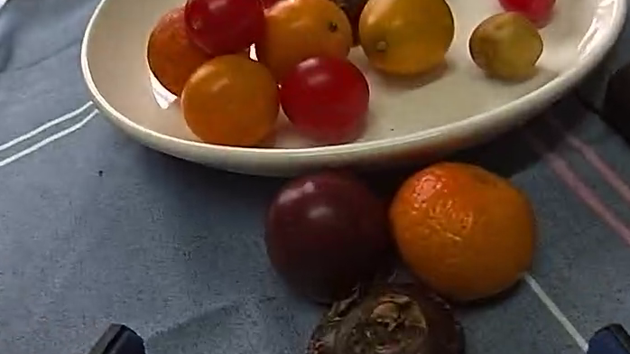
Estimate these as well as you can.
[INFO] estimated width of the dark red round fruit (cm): 3.6
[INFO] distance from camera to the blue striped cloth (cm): 18.6
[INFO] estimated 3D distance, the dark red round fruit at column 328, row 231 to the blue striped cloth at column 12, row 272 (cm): 13.6
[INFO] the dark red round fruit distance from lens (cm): 15.1
